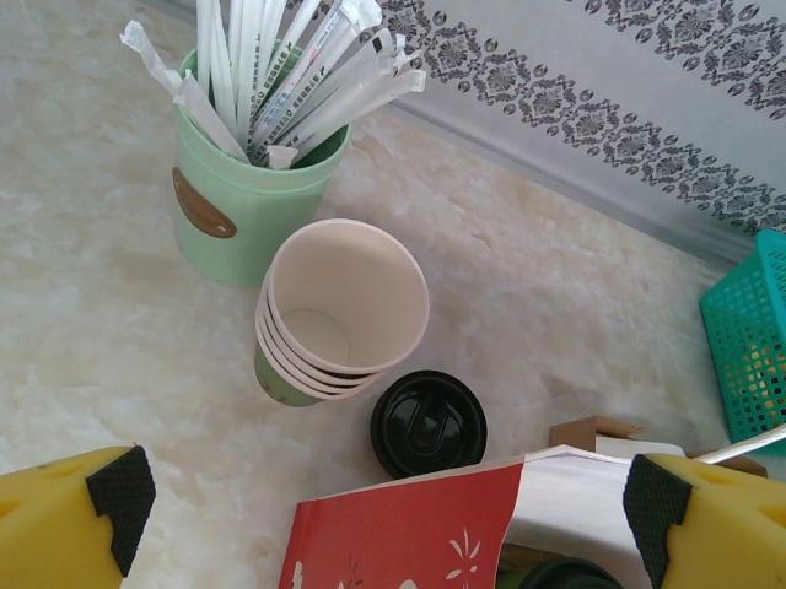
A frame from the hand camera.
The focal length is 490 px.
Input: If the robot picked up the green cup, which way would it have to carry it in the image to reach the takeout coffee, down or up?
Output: down
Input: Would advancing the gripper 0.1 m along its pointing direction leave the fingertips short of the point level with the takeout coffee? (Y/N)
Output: Y.
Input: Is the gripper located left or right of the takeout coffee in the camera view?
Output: left
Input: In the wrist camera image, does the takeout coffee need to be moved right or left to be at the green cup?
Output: left
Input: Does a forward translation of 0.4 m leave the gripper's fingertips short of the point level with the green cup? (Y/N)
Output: N.
